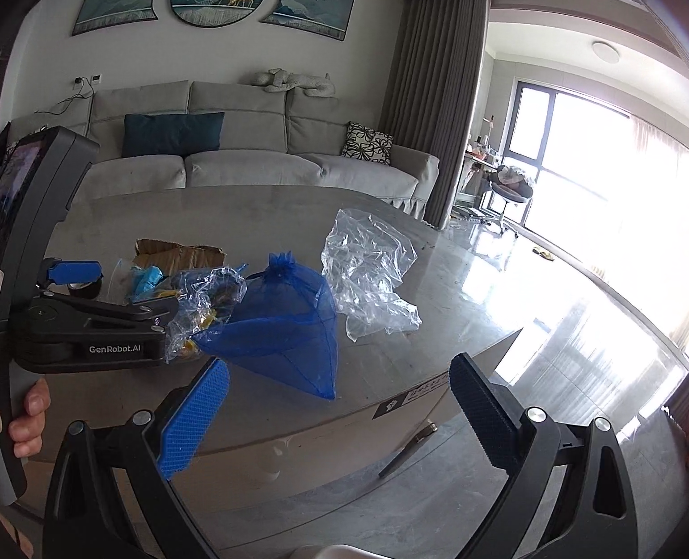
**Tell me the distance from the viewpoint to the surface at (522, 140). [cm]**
Depth: 289.2 cm.

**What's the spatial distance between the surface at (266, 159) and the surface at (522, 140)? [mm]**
Approximately 3579 mm.

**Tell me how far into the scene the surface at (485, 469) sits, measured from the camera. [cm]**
Depth: 49.8 cm.

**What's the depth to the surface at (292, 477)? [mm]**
Estimated at 220 mm.

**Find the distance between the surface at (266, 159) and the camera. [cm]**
128.6 cm.

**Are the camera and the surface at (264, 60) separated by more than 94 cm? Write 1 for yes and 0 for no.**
1

